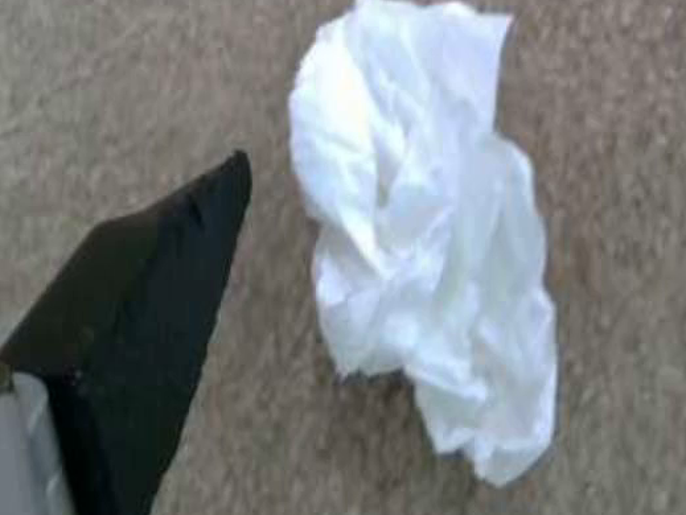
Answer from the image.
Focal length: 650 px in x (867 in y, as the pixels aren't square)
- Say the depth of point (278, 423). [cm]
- 14.2 cm
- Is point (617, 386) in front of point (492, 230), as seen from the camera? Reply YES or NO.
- NO
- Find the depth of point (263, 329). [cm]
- 14.4 cm
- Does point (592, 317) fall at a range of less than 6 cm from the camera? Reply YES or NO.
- NO
